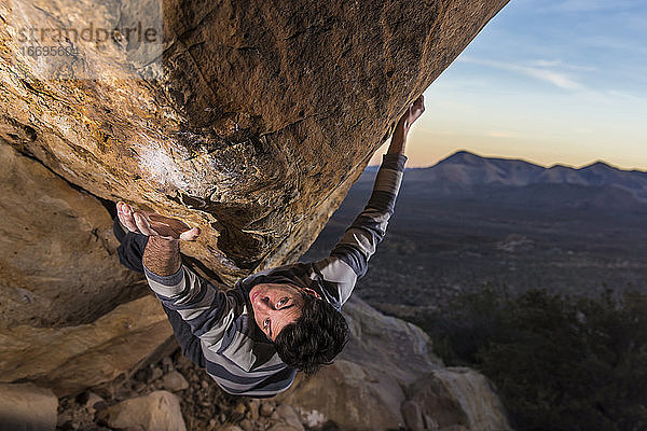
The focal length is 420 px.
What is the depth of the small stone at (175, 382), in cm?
360.9
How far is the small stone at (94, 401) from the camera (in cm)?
318.9
